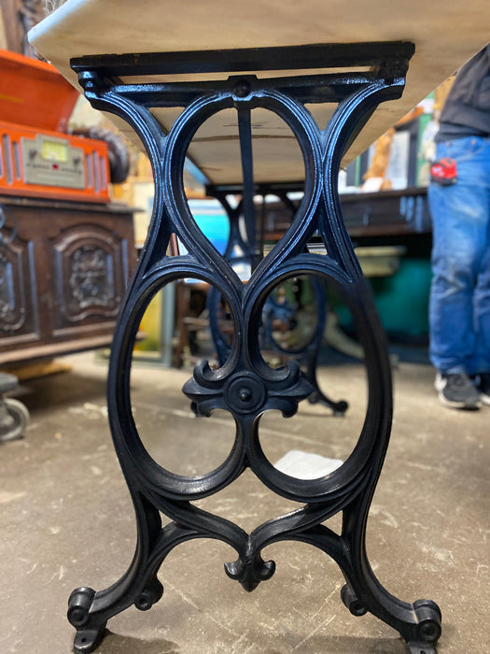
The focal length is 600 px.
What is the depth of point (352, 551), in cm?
76.8
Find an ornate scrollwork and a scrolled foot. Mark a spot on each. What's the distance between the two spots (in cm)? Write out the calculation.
Ornate scrollwork: pixel (246, 391), depth ≈ 75.2 cm
Scrolled foot: pixel (427, 620), depth ≈ 76.2 cm
Difference in the image plane ≈ 37.0 cm
Depth difference = 76.2 − 75.2 = 1.0 cm
Straight-line distance = √(difference in the image plane² + depth difference²) = √(37.0² + 1.0²) = 37.0 cm
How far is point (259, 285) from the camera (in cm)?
74.0
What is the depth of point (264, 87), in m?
0.72
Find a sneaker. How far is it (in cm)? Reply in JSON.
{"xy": [457, 391], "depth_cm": 178.6}
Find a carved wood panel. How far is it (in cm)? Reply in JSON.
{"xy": [88, 275], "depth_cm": 186.1}
